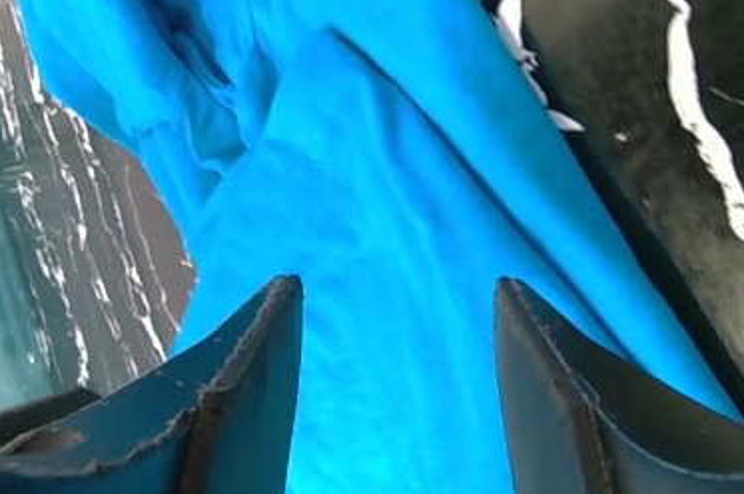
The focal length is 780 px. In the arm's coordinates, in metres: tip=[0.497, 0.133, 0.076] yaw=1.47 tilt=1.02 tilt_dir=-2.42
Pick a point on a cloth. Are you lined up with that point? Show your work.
Cloth: pixel (248, 6)
Where the gripper would land if lowered straight down: (563, 244)
Error right in the image: about -0.134 m
Error up in the image: about 0.053 m
Image right, in the arm's axes = (cos(yaw), sin(yaw)) = (cos(1.47), sin(1.47)) = (0.101, 0.995)
Image up, in the arm's axes = (-sin(yaw), cos(yaw)) = (-0.995, 0.101)
Move = error right * image right + error up * image up = -0.134 * (0.101, 0.995) + 0.053 * (-0.995, 0.101) = (-0.066, -0.128) m
New position = tip + move = (0.497, 0.133) + (-0.066, -0.128) = (0.431, 0.005) m
Length of the move = sqrt((-0.066)^2 + (-0.128)^2) = 0.144 m
Lined up (within 0.02 m)? 0.144 >= 0.02, so no
